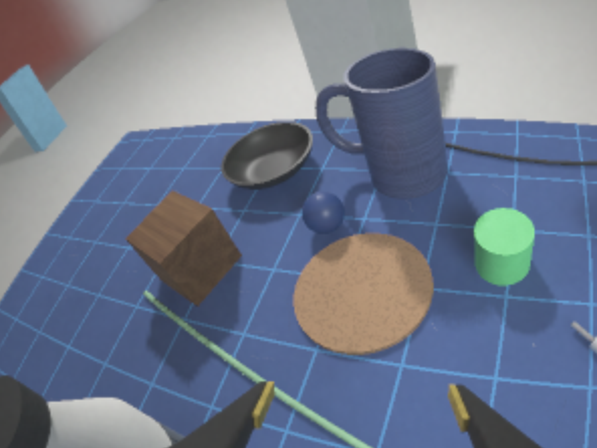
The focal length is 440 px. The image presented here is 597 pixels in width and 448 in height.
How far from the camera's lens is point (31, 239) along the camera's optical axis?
6.942 feet

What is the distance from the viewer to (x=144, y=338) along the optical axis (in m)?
0.33

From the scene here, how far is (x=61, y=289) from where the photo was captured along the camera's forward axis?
16.01 inches

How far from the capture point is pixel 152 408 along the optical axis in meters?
0.28

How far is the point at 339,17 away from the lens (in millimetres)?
1353

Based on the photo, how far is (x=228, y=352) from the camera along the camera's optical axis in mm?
294

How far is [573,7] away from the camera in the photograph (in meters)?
2.08

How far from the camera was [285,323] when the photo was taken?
296 mm

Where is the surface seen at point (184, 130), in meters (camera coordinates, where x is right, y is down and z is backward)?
(-0.147, -0.119, -0.540)

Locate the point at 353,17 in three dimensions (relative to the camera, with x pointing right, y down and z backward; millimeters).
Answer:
(168, -686, -1333)

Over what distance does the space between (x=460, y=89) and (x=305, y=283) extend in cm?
174.2

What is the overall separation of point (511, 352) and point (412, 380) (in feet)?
0.20

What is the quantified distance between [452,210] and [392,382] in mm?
141
